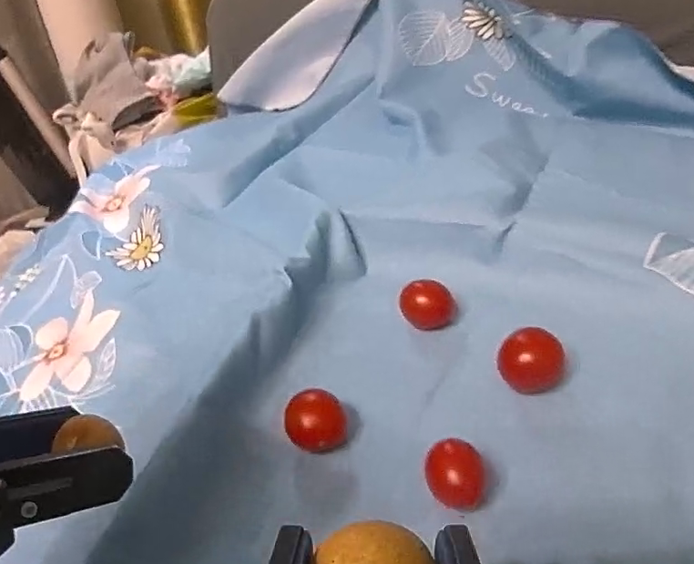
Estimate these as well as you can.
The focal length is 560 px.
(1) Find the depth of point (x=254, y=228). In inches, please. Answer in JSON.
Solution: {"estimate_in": 14.9}
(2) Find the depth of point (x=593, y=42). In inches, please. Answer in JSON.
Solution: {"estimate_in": 18.2}
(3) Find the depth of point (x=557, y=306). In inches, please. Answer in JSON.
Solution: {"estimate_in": 11.5}
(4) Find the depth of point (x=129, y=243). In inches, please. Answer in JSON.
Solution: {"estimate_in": 17.3}
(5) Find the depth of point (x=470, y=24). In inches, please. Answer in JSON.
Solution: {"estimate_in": 21.2}
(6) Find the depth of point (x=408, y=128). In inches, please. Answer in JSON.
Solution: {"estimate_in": 19.4}
